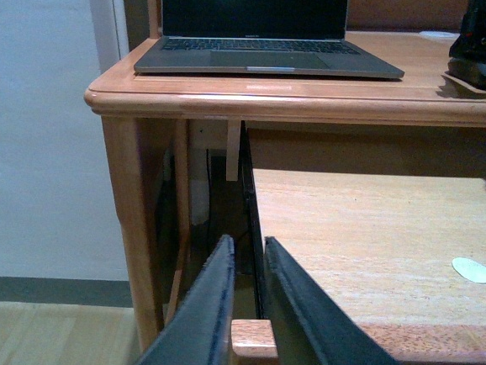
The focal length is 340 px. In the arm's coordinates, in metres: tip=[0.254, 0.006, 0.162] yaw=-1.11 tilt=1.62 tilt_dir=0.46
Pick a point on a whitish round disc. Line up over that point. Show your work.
Whitish round disc: at (469, 269)
Spot straight below the gripper: below the image
Offset right in the image ≈ 0.179 m
Offset up in the image ≈ 0.103 m
Image right, in the arm's axes = (cos(yaw), sin(yaw)) = (cos(-1.11), sin(-1.11)) = (0.445, -0.896)
Image up, in the arm's axes = (-sin(yaw), cos(yaw)) = (0.896, 0.445)
Move = offset right · image right + offset up · image up = 0.179 · (0.445, -0.896) + 0.103 · (0.896, 0.445) = (0.172, -0.115) m
Goal = tip + move = (0.254, 0.006) + (0.172, -0.115) = (0.426, -0.109) m
Length of the move = √(0.172² + (-0.115)²) = 0.207 m
Lined up before the move (within 0.02 m)? 0.207 ≥ 0.02, so no
